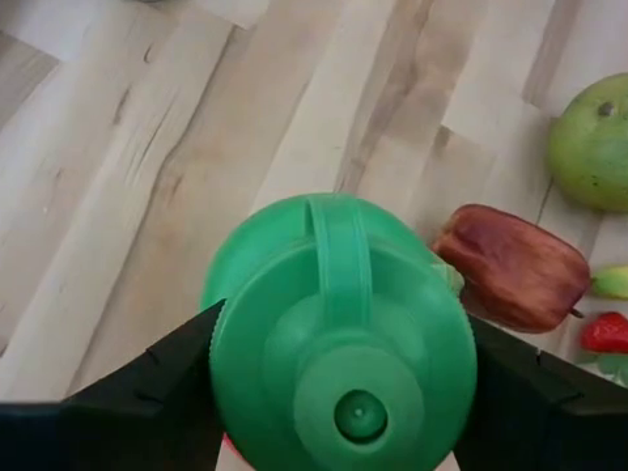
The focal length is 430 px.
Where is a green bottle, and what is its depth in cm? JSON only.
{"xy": [343, 346], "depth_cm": 6.2}
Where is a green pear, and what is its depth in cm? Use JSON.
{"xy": [627, 141], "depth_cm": 22.9}
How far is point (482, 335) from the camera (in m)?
0.081
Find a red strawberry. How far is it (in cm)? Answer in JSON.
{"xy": [610, 335], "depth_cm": 25.5}
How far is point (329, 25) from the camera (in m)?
0.270
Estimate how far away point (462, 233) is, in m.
0.227
